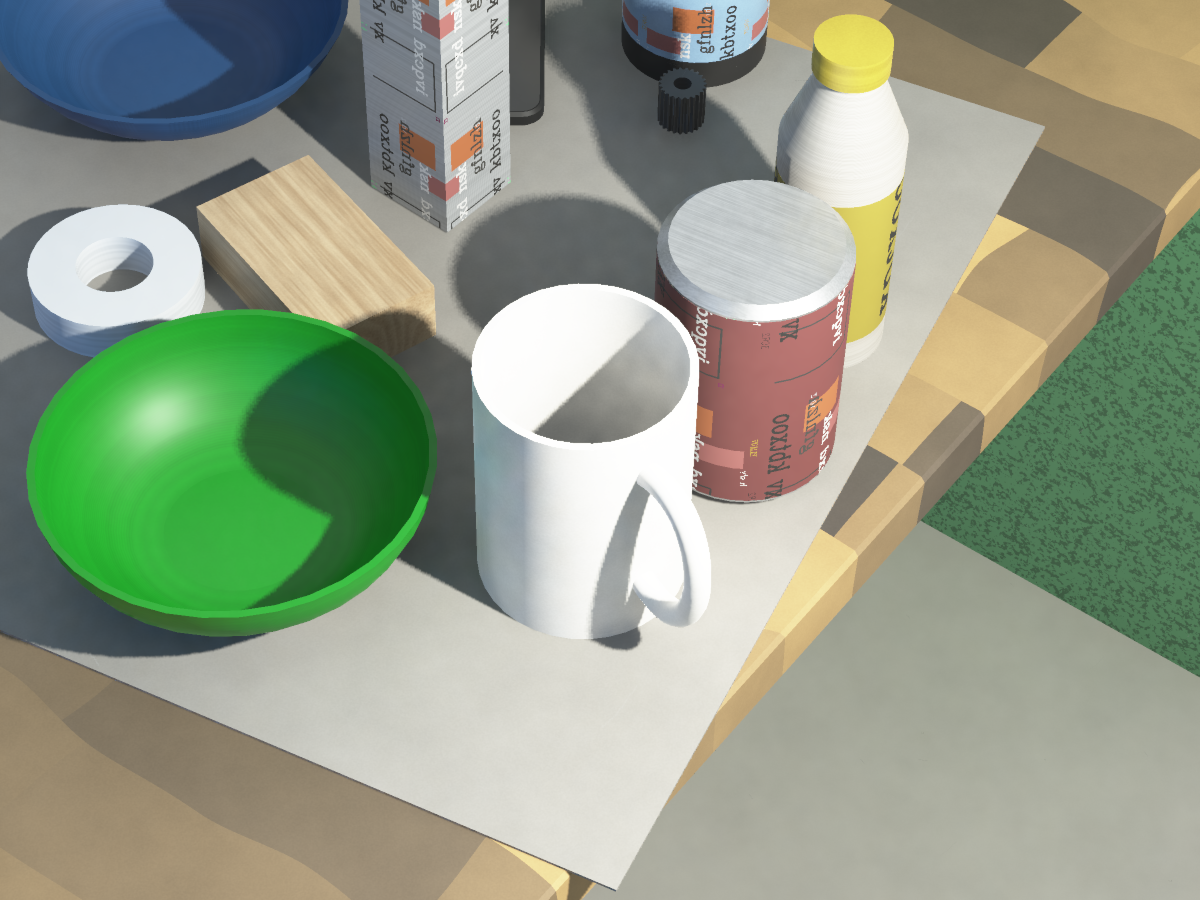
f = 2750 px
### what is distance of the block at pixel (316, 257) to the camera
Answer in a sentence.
It's about 1.123 m away.

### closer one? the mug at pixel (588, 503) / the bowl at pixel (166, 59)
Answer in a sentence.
The mug is closer to the camera.

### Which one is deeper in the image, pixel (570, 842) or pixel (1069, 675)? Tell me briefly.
Pixel (1069, 675), I'd say.

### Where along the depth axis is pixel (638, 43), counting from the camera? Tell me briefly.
1.235 m or so.

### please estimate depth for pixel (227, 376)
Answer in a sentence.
Pixel (227, 376) sits about 1.087 m away.

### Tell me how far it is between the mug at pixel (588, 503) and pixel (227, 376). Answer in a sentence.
My estimate is 0.189 m.

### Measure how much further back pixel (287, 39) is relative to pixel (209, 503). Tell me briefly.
0.172 m more distance.

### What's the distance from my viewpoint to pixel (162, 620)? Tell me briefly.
Approximately 0.986 m.

